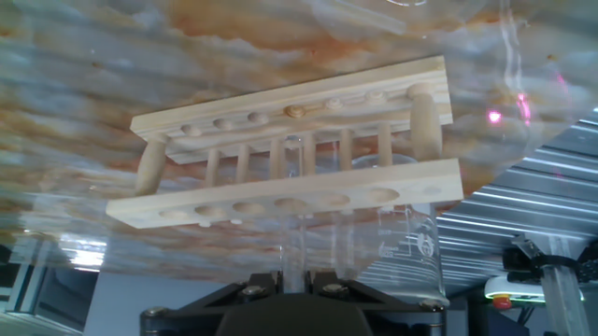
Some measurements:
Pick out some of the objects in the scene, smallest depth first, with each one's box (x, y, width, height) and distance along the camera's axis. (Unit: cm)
1. wooden test tube rack: [107, 57, 356, 172], 28.5 cm
2. glass beaker: [353, 154, 95, 151], 31.8 cm
3. red emergency stop button: [492, 294, 20, 16], 73.8 cm

